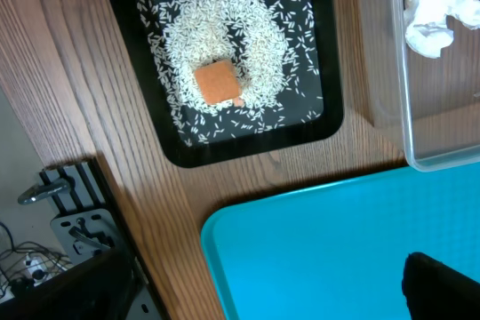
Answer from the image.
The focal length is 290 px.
To place the teal tray at pixel (308, 247) at the black tray at pixel (190, 156), the robot would have to move it horizontally to the left in the image.
Carrying the orange cube at pixel (216, 79) to the teal tray at pixel (308, 247) means a horizontal move to the right in the frame.
In this shot, the vertical image direction of the orange cube at pixel (216, 79) with respect to the teal tray at pixel (308, 247) is up.
